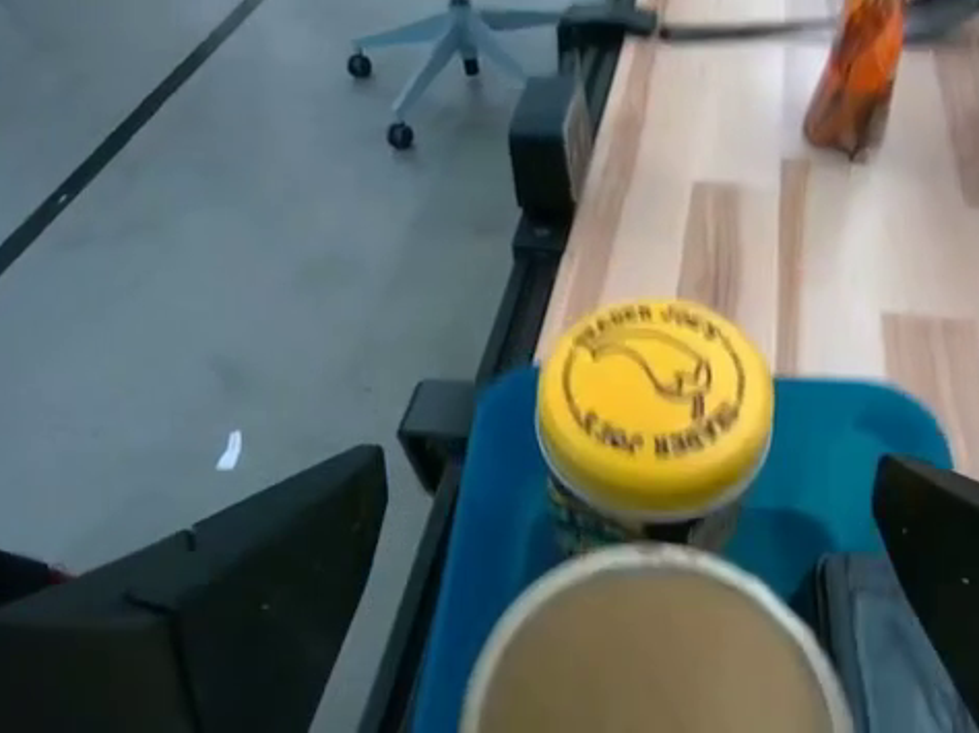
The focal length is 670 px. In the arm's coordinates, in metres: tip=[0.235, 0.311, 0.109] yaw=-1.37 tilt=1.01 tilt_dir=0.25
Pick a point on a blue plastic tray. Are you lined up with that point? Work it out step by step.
Blue plastic tray: at (833, 455)
Where the gripper would land if lowered vertically: (639, 536)
Offset right in the picture ~ 0.059 m
Offset up in the picture ~ 0.046 m
Picture right, in the arm's axes = (cos(yaw), sin(yaw)) = (cos(-1.37), sin(-1.37)) = (0.199, -0.980)
Picture up, in the arm's axes = (-sin(yaw), cos(yaw)) = (0.980, 0.199)
Move = offset right * picture right + offset up * picture up = 0.059 * (0.199, -0.980) + 0.046 * (0.980, 0.199) = (0.057, -0.049) m
Goal = tip + move = (0.235, 0.311) + (0.057, -0.049) = (0.292, 0.262) m
Distance to move = sqrt(0.057**2 + (-0.049)**2) = 0.075 m
Lined up (within 0.02 m)? 0.075 >= 0.02, so no
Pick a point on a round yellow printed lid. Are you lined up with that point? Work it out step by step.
Round yellow printed lid: at (657, 403)
Where the gripper would land if lowered vertically: (639, 536)
Offset right in the picture ~ 0.006 m
Offset up in the picture ~ 0.023 m
Picture right, in the arm's axes = (cos(yaw), sin(yaw)) = (cos(-1.37), sin(-1.37)) = (0.199, -0.980)
Picture up, in the arm's axes = (-sin(yaw), cos(yaw)) = (0.980, 0.199)
Move = offset right * picture right + offset up * picture up = 0.006 * (0.199, -0.980) + 0.023 * (0.980, 0.199) = (0.024, -0.001) m
Goal = tip + move = (0.235, 0.311) + (0.024, -0.001) = (0.259, 0.310) m
Distance to move = sqrt(0.024**2 + (-0.001)**2) = 0.024 m
Lined up (within 0.02 m)? 0.024 >= 0.02, so no
